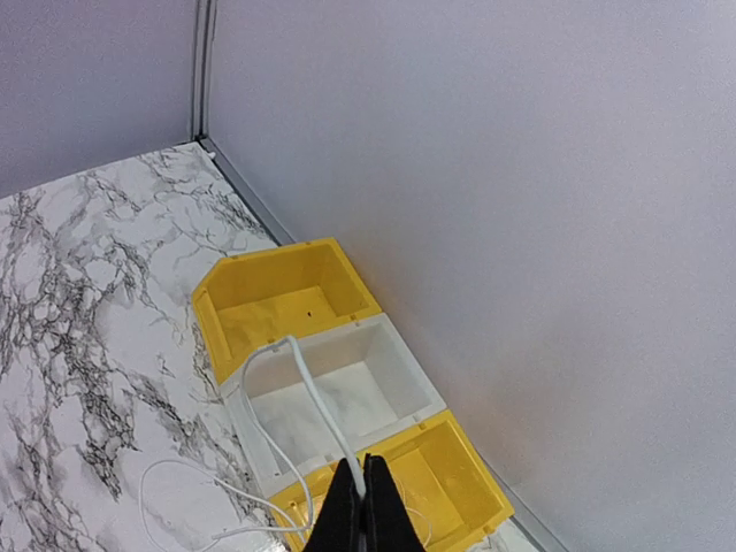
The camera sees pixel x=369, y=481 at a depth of 3.1in.
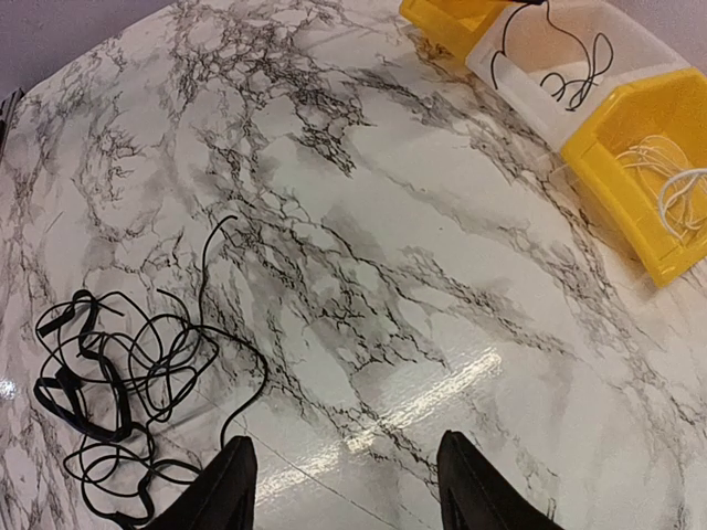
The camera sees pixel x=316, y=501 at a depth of 7.1in.
